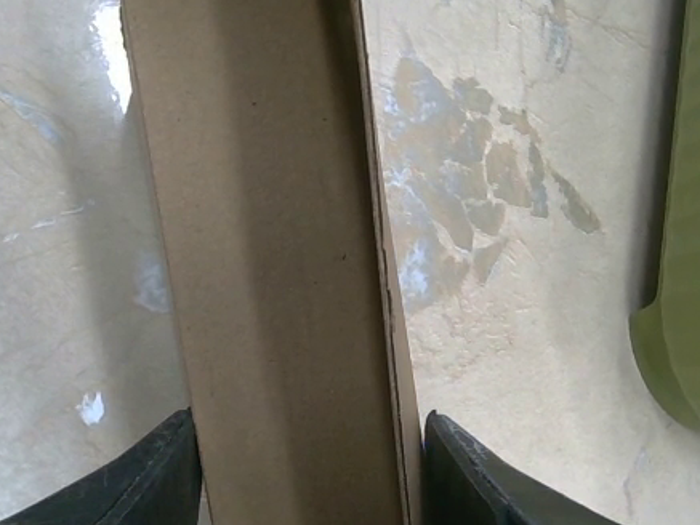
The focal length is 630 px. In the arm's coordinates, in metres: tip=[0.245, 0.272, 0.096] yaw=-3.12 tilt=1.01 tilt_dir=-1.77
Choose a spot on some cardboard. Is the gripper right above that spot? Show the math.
Cardboard: pixel (245, 47)
Going straight down, the gripper lands at: (314, 424)
Offset right in the picture: about -0.022 m
Offset up in the picture: about 0.079 m
Picture right, in the arm's axes = (cos(yaw), sin(yaw)) = (cos(-3.12), sin(-3.12)) = (-1.000, -0.022)
Picture up, in the arm's axes = (-sin(yaw), cos(yaw)) = (0.022, -1.000)
Move = offset right * picture right + offset up * picture up = -0.022 * (-1.000, -0.022) + 0.079 * (0.022, -1.000) = (0.024, -0.079) m
New position = tip + move = (0.245, 0.272) + (0.024, -0.079) = (0.269, 0.193) m
Distance to move = sqrt(0.024^2 + (-0.079)^2) = 0.083 m
Lined up (within 0.02 m)? 0.083 >= 0.02, so no
